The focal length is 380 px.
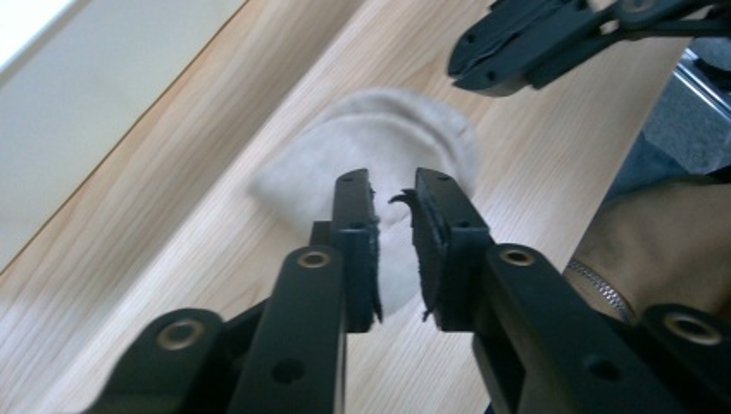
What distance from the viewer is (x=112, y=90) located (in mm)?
135

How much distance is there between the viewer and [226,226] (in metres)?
0.170

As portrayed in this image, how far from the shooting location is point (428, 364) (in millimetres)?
179

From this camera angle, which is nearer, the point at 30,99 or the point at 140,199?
the point at 30,99

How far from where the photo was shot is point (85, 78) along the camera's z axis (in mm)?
119

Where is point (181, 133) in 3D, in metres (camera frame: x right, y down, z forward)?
(-0.084, -0.034, 0.171)

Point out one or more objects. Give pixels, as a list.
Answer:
- cloth [380, 128]

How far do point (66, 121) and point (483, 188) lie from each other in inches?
6.99

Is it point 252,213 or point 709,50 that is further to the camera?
point 709,50

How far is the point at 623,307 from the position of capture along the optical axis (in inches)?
8.40

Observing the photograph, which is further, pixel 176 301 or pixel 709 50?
pixel 709 50

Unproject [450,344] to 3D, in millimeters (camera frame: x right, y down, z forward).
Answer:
(41, 67, 182)

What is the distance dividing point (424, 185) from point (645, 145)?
0.308 meters

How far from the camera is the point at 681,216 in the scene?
0.225m

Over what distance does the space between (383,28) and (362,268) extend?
0.541ft

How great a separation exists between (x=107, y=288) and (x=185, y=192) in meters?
0.051

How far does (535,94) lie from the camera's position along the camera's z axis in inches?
8.17

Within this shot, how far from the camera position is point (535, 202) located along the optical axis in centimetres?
19.9
